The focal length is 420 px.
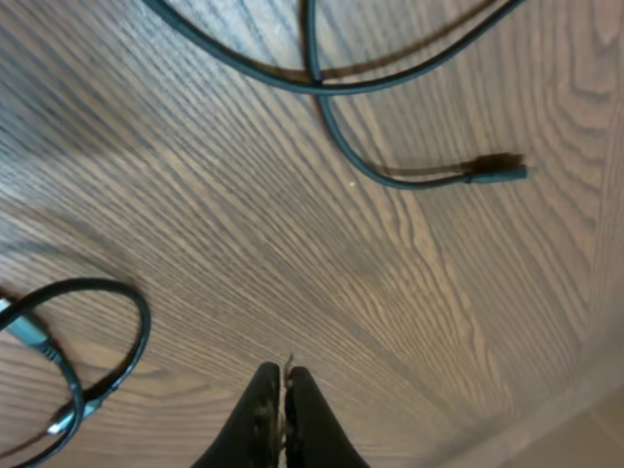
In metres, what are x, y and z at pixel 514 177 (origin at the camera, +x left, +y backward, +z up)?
(-0.109, -0.234, 0.031)

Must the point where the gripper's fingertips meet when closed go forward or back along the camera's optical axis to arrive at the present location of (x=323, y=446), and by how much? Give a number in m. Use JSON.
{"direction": "back", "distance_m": 0.036}

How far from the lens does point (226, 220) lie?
178mm

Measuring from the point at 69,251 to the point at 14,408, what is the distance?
0.10m

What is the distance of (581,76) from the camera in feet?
0.72

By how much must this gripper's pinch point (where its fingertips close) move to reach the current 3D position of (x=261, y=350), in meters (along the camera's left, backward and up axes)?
(0.024, -0.160, -0.037)

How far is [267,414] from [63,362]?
0.514 feet

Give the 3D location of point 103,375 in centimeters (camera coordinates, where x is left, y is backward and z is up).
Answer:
(10.5, -20.6, -7.1)

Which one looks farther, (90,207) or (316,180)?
(316,180)

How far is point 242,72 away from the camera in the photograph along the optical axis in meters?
0.14

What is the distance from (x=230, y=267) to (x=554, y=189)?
21.8 cm

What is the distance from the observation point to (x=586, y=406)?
3.411 ft

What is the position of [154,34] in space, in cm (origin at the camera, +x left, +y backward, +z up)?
(4.6, -12.0, 5.8)

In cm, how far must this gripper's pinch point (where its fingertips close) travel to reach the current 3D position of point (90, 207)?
9.9

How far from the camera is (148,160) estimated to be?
0.14m

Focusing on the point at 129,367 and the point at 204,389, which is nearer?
the point at 129,367

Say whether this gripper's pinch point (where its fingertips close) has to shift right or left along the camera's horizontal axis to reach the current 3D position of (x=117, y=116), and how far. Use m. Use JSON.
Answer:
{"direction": "left", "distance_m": 0.055}

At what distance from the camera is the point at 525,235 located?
1.010ft

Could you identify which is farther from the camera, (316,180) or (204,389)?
(204,389)

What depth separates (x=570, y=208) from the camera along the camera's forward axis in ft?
1.02

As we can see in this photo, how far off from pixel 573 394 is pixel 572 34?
87.4 centimetres

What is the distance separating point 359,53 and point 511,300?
0.989 feet

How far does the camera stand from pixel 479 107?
20.0cm

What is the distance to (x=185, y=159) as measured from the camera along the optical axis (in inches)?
5.92

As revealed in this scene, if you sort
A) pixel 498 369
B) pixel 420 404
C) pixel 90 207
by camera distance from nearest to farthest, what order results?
1. pixel 90 207
2. pixel 420 404
3. pixel 498 369

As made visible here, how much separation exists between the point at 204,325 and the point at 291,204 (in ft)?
0.27

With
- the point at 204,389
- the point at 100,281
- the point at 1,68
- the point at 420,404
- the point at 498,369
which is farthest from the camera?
the point at 498,369
